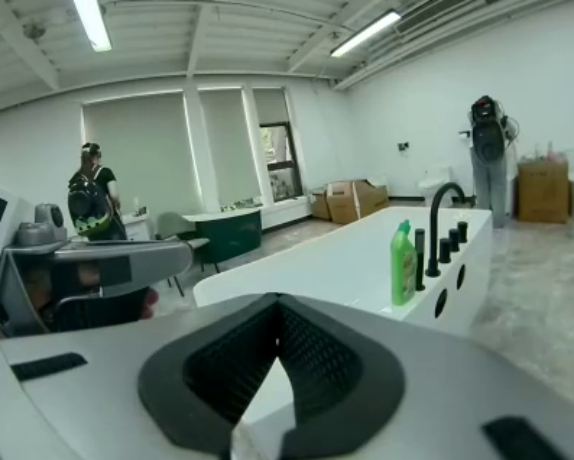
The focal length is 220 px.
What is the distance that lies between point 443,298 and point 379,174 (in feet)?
12.630

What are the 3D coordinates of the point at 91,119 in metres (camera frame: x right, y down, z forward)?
(-2.802, -1.468, 2.172)

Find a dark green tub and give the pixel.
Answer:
(221, 230)

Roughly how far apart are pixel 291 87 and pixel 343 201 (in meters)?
2.333

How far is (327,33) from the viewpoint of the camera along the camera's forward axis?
2118mm

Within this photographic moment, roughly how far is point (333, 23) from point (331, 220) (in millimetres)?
2799

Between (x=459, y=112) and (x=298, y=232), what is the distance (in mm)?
3033

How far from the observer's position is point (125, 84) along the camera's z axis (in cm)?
220.9

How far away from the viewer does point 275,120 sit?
3545 millimetres

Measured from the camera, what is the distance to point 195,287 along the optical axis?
91.9 centimetres

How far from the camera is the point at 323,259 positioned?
1227mm

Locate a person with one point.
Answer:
[93,194]

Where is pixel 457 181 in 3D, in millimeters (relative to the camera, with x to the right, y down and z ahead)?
(2651, -652, 2845)

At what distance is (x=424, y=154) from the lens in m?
3.149

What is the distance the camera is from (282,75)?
3311 mm

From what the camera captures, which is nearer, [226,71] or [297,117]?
[226,71]

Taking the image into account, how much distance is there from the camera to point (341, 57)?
3066mm

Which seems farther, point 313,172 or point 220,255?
point 313,172

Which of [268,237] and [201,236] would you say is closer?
[201,236]
